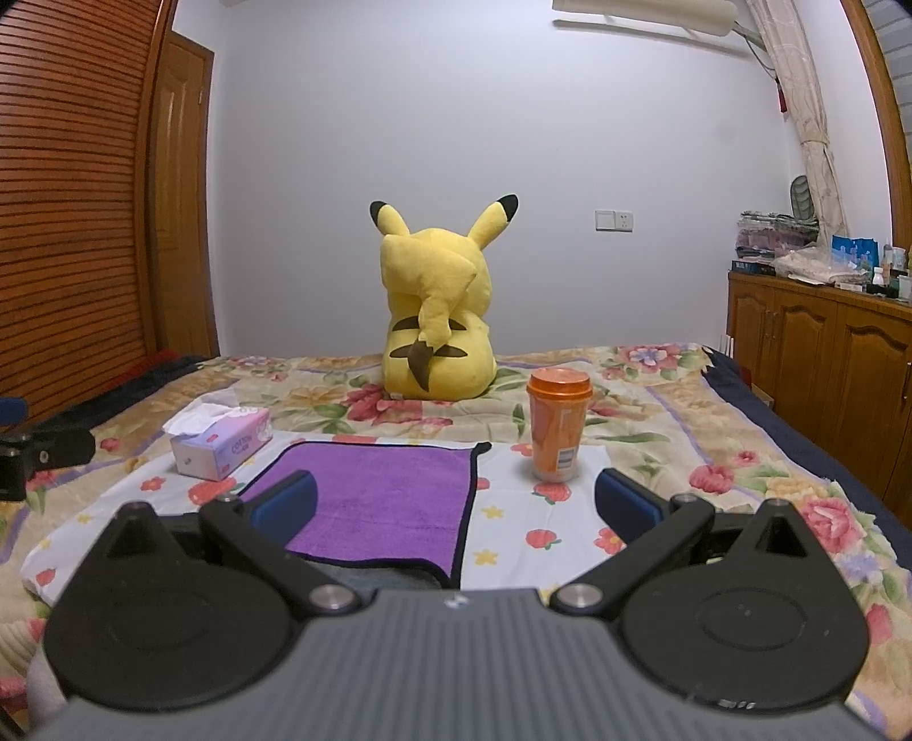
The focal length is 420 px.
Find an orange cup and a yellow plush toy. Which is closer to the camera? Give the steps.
Orange cup: at (558, 392), depth ~ 48.3 cm
Yellow plush toy: at (438, 353), depth ~ 83.0 cm
Comparison: 48.3 < 83.0
Answer: orange cup
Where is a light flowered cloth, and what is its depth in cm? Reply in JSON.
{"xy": [660, 420], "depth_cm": 70.9}
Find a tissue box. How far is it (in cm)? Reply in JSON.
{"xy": [210, 454], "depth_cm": 49.5}
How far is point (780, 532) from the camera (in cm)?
6.8
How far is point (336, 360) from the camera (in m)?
1.17
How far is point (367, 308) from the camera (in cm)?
189.7
